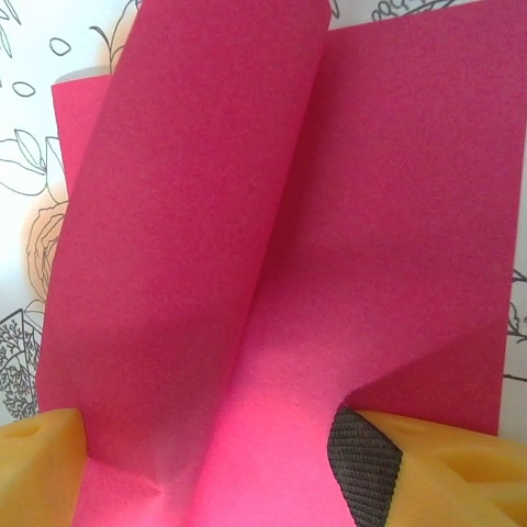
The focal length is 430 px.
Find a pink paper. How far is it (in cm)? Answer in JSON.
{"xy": [382, 291], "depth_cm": 7.9}
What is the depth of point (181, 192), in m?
0.076
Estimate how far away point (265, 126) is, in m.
0.072
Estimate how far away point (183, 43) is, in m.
0.069
